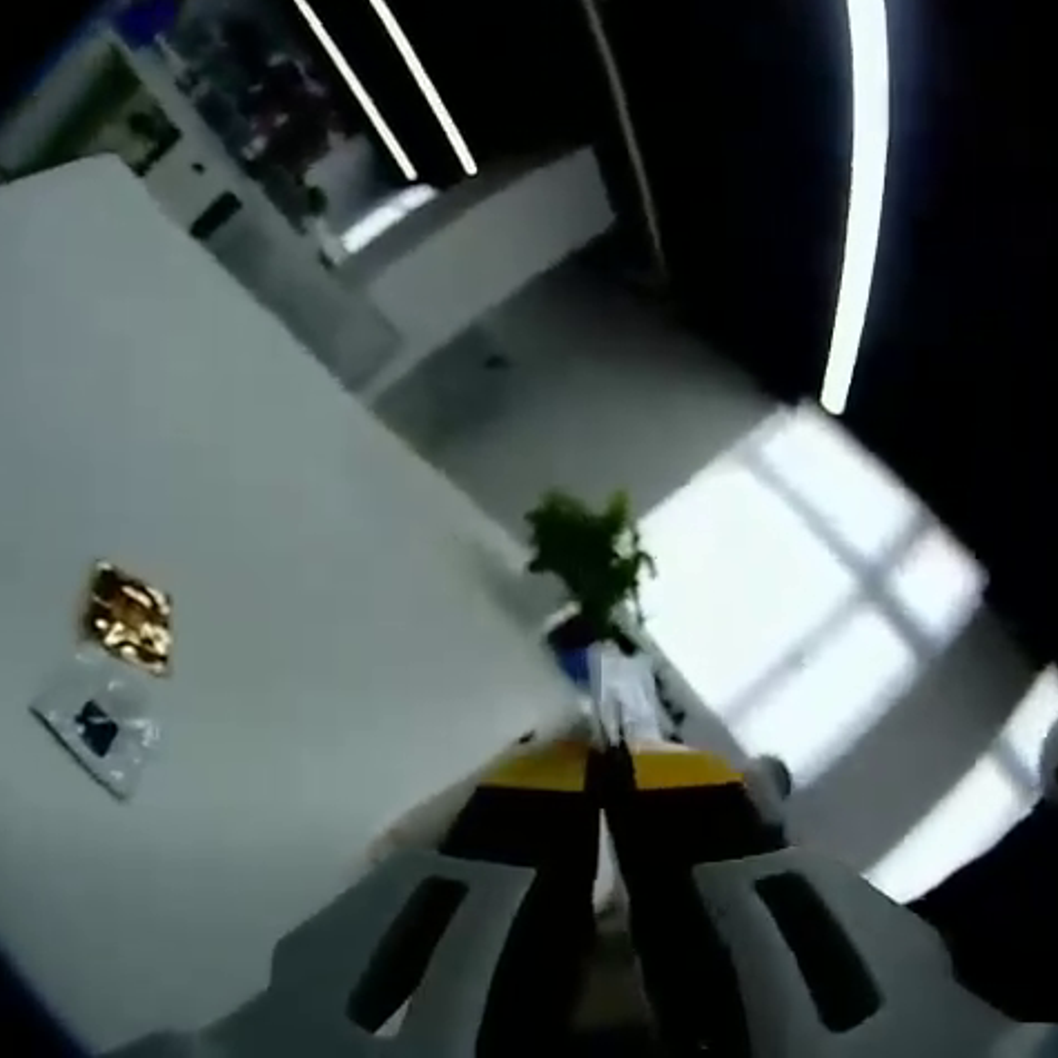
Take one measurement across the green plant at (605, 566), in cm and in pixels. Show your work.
Actual size ≈ 36.0 cm
Edge pixels: (548, 496), (638, 607)
Size in pixels = √((638 - 548)² + (607 - 496)²) = 143 px
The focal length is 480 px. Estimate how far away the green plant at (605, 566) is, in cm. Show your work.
Depth = focal length × actual size / size in pixels = 480 × 36.0 / 143 = 120.8 cm
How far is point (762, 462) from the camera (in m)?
2.60
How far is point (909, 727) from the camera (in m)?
1.97
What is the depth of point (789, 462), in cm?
256.9
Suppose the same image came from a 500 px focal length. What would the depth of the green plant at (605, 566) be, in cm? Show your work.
Depth = focal length × actual size / size in pixels = 500 × 36.0 / 143 = 125.9 cm
